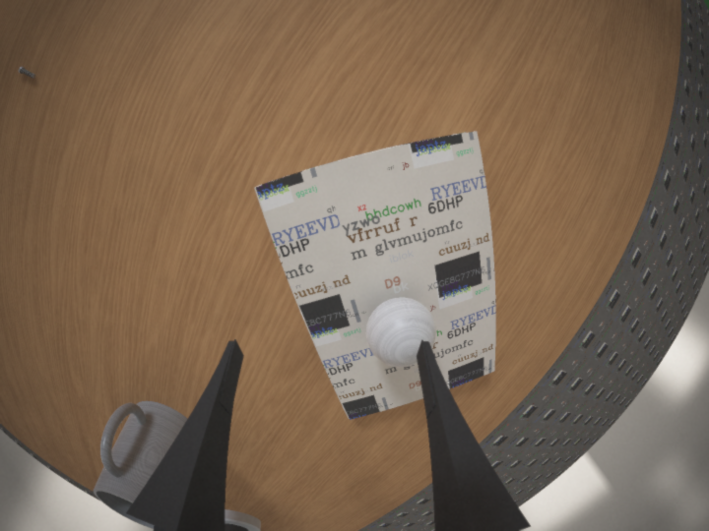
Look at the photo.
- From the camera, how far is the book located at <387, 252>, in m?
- Approximately 0.176 m
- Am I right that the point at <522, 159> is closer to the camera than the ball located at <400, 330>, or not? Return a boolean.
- False
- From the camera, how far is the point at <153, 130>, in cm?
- Approximately 14.2 cm
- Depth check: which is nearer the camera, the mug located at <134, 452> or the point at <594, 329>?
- The mug located at <134, 452>
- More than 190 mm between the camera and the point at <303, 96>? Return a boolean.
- False
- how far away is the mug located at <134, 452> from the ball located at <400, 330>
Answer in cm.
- Approximately 24.5 cm
